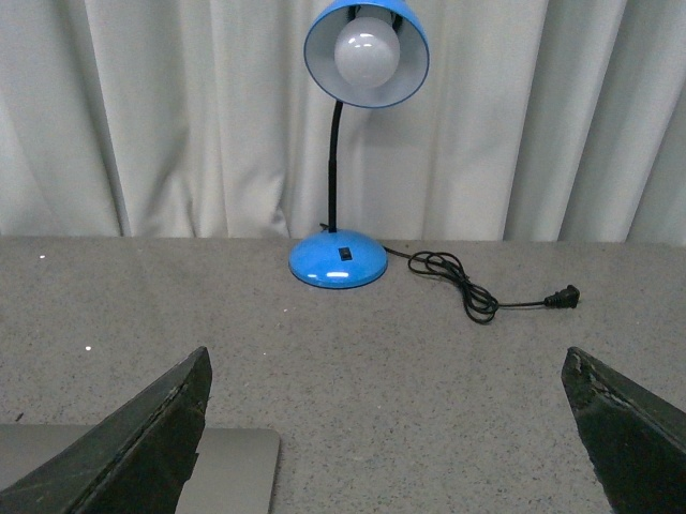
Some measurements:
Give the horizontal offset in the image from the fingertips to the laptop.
left: 0.093 m
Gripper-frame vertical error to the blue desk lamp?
up: 0.047 m
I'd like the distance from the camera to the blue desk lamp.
0.367 m
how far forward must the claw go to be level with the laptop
0.119 m
